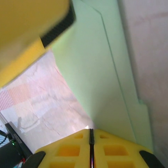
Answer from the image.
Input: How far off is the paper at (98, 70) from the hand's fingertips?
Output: Close to 5cm.
